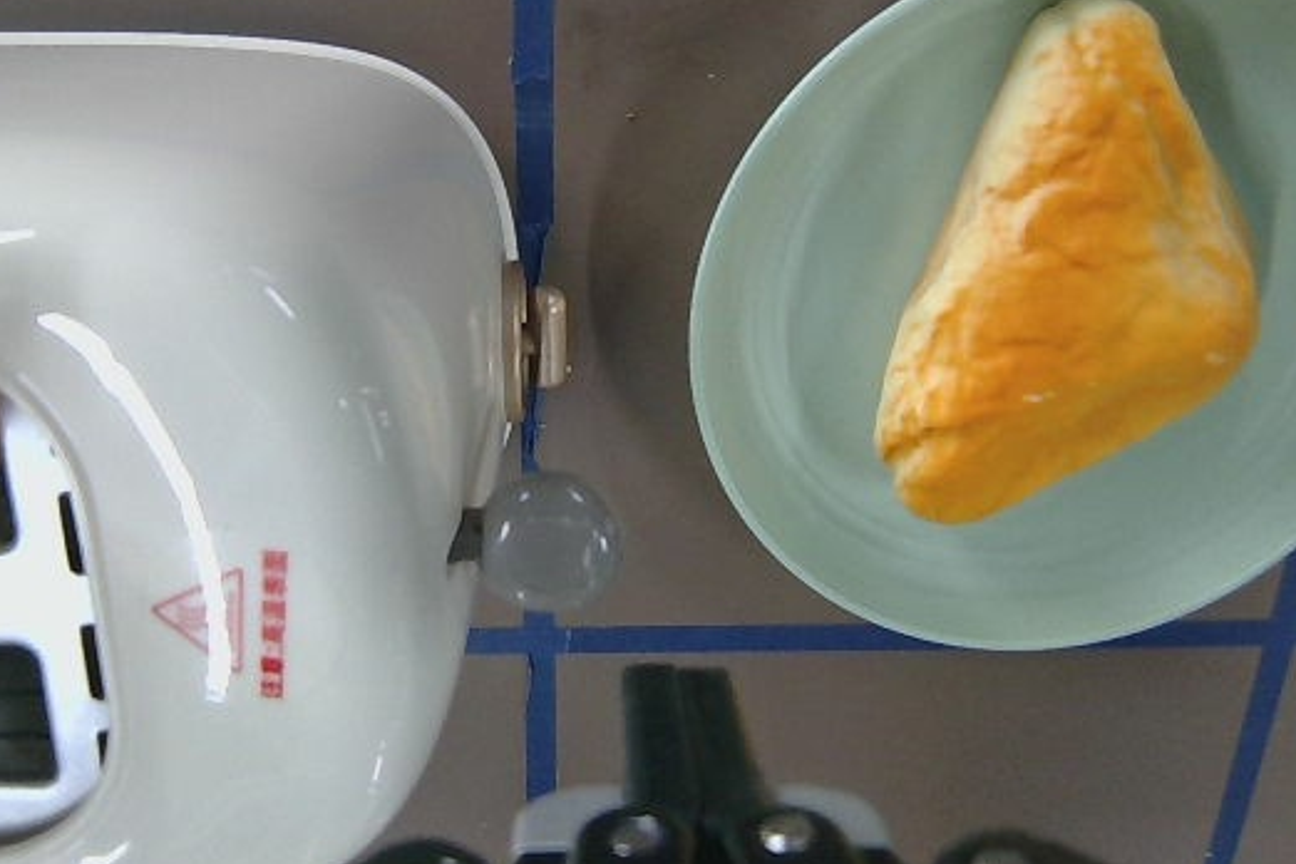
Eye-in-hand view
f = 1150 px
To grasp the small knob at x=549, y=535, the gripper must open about 0.022 m.
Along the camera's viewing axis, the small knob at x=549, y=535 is 0.183 m out.
